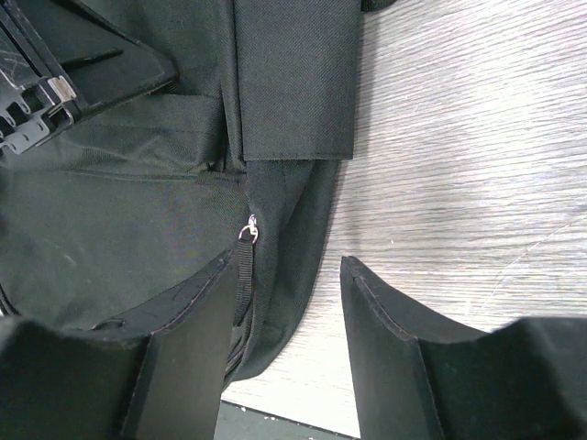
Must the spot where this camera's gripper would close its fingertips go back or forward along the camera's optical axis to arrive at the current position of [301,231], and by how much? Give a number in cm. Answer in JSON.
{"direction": "forward", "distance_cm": 7.0}

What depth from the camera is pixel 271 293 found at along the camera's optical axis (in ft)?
0.689

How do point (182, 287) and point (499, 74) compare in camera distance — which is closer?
point (182, 287)

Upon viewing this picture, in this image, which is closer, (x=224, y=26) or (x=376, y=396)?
(x=376, y=396)

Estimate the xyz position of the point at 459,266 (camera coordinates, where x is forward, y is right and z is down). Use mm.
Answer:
(196, 90, 26)

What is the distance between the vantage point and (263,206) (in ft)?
0.612

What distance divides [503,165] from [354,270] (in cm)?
11.2

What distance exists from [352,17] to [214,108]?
0.087m

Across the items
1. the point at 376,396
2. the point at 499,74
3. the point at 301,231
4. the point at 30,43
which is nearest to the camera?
the point at 376,396

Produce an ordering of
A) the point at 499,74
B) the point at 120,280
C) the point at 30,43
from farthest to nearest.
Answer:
the point at 120,280 > the point at 499,74 > the point at 30,43

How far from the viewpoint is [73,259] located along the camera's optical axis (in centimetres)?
30.3

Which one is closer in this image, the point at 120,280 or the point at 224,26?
the point at 224,26

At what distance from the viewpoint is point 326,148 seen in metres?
0.189

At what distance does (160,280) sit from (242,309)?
0.092 metres

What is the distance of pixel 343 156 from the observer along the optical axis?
0.197 meters

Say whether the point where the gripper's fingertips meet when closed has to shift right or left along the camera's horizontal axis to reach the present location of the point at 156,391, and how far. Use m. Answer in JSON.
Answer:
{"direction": "left", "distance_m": 0.022}

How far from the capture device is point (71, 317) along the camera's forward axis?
0.318 meters

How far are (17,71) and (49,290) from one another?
0.252 meters

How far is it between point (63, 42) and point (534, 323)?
0.203m

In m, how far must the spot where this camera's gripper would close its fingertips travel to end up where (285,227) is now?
0.060

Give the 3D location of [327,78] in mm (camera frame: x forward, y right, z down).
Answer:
(182, 17, -72)

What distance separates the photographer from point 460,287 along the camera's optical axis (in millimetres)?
197

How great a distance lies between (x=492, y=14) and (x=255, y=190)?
14.8 centimetres

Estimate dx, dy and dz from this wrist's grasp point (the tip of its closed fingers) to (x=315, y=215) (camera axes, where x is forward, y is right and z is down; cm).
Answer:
(7.1, 1.6, -2.0)

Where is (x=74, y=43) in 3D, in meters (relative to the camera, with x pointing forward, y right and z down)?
(0.167, -0.103, -0.083)

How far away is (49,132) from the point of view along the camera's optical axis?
15.0cm

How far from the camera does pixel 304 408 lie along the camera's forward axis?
263 millimetres
